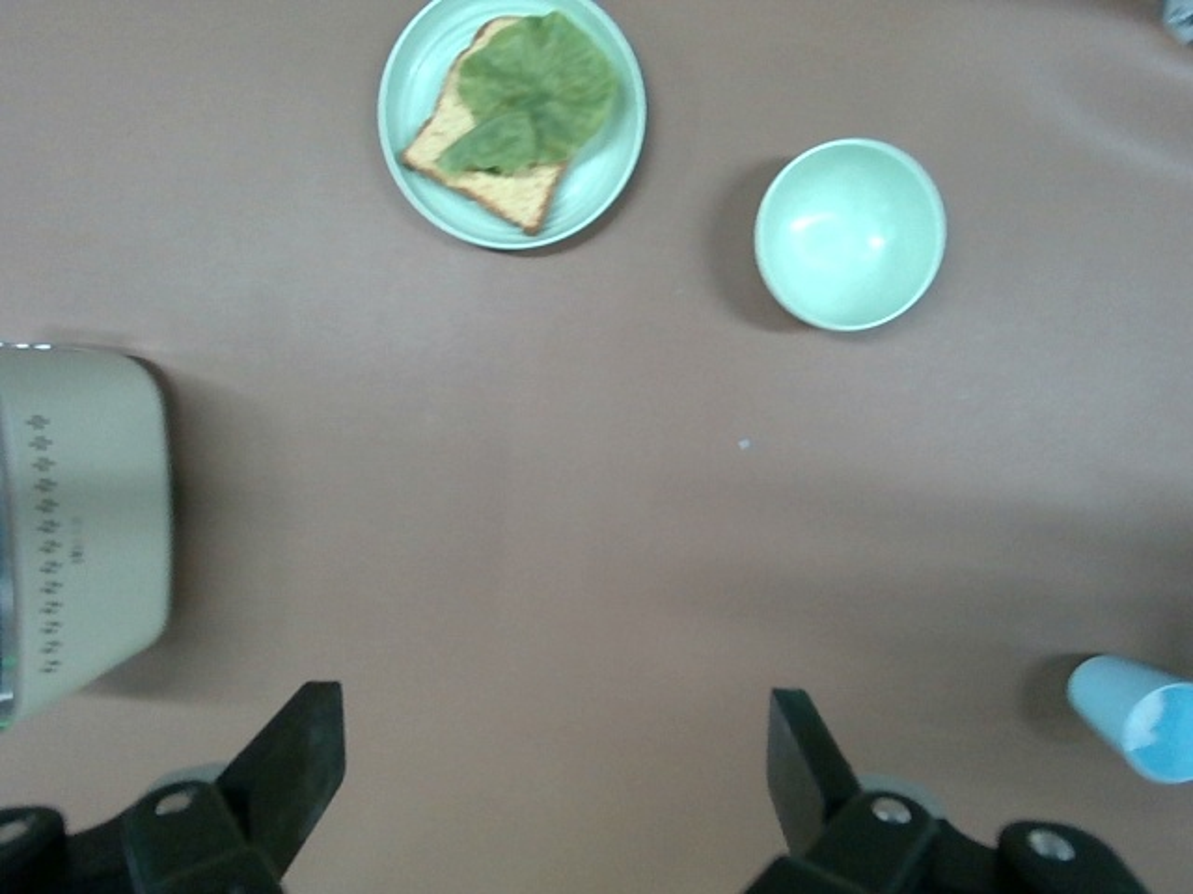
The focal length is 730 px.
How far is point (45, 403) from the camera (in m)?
0.458
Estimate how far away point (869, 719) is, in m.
0.615
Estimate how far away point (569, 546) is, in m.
0.600
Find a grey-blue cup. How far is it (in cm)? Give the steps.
Position in the image: (1139, 716)
Opposite edges: (1129, 662), (1129, 766)
Size in pixels = 766 - 662 = 104 px
Actual size ≈ 8.0 cm
Depth = focal length × actual size / size in pixels = 730 × 8.0 / 104 = 56.2 cm
